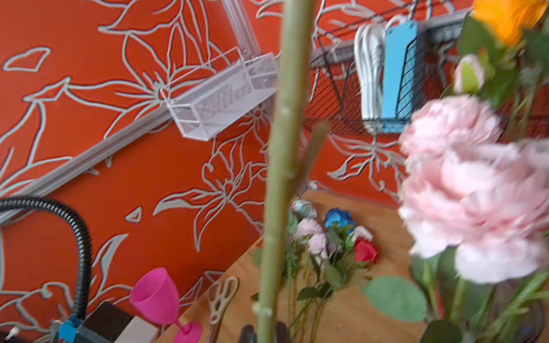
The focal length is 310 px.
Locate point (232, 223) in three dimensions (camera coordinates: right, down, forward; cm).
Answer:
(-12.7, 14.4, 90.3)

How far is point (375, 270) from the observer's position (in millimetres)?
656

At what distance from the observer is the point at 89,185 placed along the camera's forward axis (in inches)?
25.63

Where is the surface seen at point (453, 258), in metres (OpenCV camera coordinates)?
(0.109, 0.050, 0.190)

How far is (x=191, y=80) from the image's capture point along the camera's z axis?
76.9cm

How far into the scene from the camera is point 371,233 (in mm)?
751

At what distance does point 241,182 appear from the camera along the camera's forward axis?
35.71 inches

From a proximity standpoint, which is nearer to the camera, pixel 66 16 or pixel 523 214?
pixel 523 214

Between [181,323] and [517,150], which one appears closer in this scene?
[517,150]

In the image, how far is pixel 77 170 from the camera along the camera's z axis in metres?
0.623

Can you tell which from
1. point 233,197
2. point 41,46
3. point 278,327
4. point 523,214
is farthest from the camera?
point 233,197

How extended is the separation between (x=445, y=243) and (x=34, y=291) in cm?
75.8

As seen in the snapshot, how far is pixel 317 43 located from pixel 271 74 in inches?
5.38

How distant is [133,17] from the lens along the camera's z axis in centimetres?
66.4

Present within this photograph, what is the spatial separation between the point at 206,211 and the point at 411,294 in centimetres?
69.7

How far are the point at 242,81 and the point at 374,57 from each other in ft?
1.096

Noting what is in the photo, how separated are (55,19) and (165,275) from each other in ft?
1.714

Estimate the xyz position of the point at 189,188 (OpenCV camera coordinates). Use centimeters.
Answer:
(-22.8, 4.3, 80.6)

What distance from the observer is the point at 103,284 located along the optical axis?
697mm

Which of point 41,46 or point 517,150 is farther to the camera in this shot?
point 41,46

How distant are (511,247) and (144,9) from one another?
0.767m

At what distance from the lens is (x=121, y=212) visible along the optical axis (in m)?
0.702

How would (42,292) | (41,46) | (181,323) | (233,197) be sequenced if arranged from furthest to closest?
(233,197), (181,323), (42,292), (41,46)
